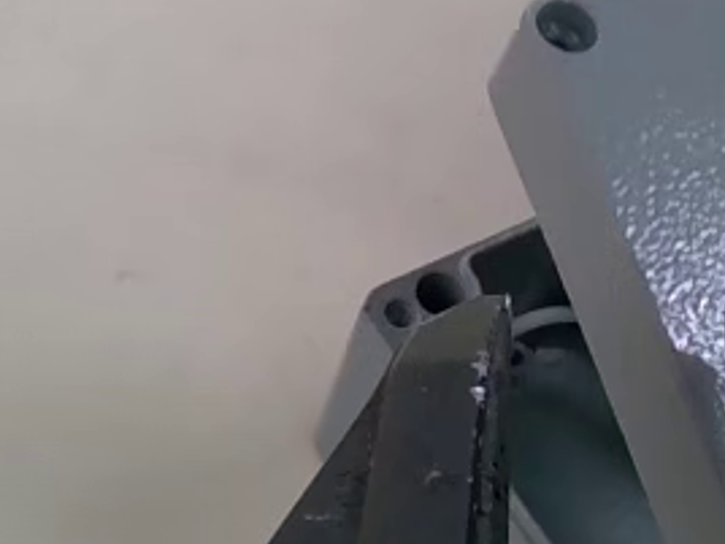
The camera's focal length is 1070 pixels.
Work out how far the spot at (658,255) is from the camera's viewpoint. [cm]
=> 11.2 cm
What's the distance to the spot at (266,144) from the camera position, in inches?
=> 8.7 in
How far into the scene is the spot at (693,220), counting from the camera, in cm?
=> 11.5 cm
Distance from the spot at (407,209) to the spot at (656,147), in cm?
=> 10.3 cm
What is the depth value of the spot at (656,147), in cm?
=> 11.8 cm
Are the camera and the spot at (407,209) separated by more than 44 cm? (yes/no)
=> no
